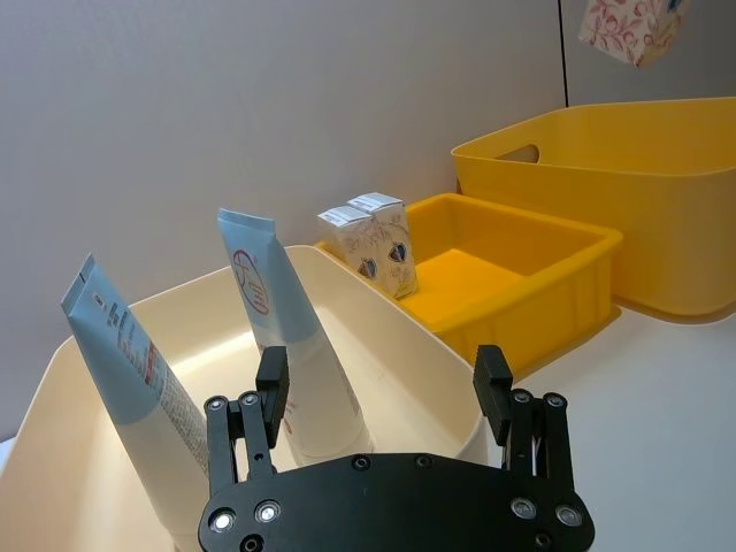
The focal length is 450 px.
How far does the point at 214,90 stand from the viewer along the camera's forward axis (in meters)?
0.413

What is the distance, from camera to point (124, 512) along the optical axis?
305 millimetres

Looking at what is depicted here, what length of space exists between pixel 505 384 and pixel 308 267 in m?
0.329

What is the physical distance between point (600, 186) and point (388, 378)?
21.6 centimetres

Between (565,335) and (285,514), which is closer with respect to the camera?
(285,514)

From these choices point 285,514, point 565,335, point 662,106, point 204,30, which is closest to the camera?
point 285,514

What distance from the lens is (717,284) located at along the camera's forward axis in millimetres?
314

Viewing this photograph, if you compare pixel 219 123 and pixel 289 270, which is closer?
pixel 289 270

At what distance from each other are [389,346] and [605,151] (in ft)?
1.325

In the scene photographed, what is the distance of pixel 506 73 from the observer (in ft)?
1.726

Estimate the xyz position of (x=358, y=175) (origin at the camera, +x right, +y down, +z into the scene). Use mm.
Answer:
(-10, -111, 493)

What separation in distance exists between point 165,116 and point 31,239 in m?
0.158

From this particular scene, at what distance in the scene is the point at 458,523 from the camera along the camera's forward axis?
10.7 centimetres

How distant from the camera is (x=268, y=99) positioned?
1.423ft

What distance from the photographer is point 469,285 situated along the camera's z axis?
466 mm

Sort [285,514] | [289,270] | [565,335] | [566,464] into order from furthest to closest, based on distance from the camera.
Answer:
[565,335] → [289,270] → [566,464] → [285,514]

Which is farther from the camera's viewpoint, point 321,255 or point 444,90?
point 444,90

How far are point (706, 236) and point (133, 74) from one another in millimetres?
458

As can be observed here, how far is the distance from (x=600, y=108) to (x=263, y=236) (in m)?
0.495

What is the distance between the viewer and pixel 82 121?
380 millimetres

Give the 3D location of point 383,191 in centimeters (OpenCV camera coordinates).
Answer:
(1.9, -9.7, 51.1)

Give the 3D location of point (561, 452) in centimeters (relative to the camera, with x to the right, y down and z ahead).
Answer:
(6.1, 5.4, 14.0)

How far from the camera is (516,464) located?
137 mm
